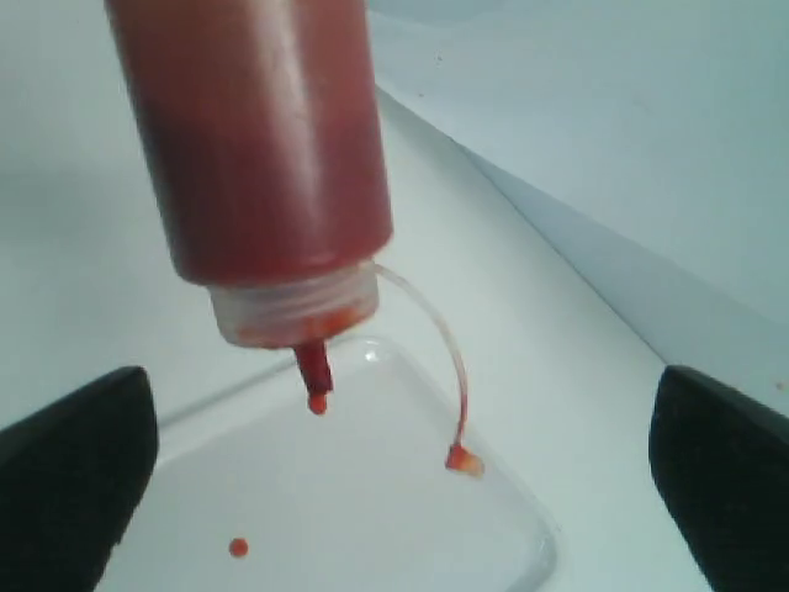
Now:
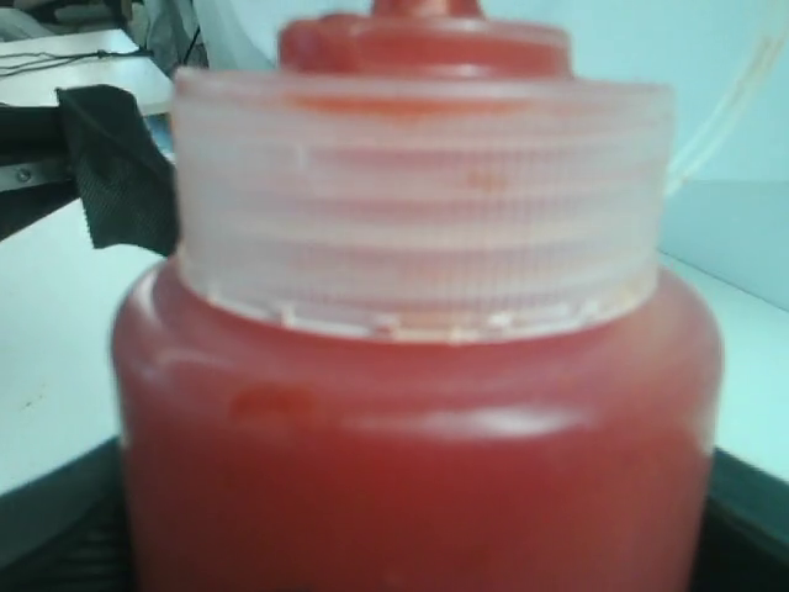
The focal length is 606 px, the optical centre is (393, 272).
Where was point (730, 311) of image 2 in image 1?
[635, 367]
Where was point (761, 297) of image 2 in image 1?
[665, 356]
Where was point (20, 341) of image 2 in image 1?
out of view
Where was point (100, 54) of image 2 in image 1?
out of view
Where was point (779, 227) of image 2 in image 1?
[715, 304]
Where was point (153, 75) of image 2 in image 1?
out of view
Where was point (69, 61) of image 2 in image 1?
out of view
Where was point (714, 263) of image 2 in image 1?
[631, 306]
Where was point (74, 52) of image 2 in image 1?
out of view
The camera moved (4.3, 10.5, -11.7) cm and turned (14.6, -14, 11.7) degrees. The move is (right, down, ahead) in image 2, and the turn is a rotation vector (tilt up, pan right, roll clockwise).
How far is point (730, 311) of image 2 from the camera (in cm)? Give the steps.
Match in image 1: (635, 367)
Lens distortion: small
Without the rotation = (635, 367) rotated by (-14.6, 14, -11.7) degrees = (893, 481)
Disparity in y = 481 − 311 = 170 px
Pixels from centre = 481 − 272 = 209 px
Depth = (focal length × move down − pixels from centre × move ahead) / disparity = (606 × 10.5 − 209 × (-11.7)) / 170 = (6363 − (-2445.3)) / 170 = 8808.3 / 170 = 51.8 cm
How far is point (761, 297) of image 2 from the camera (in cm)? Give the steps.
Match in image 1: (665, 356)
Lens distortion: small
Without the rotation = (665, 356) rotated by (-14.6, 14, -11.7) degrees = (929, 461)
Disparity in x = 929 − 761 = 168 px
Pixels from centre = 929 − 393 = 536 px
Depth = (focal length × move right − pixels from centre × move ahead) / disparity = (606 × 4.3 − 536 × (-11.7)) / 168 = (2605.8 − (-6271.2)) / 168 = 8877 / 168 = 52.8 cm
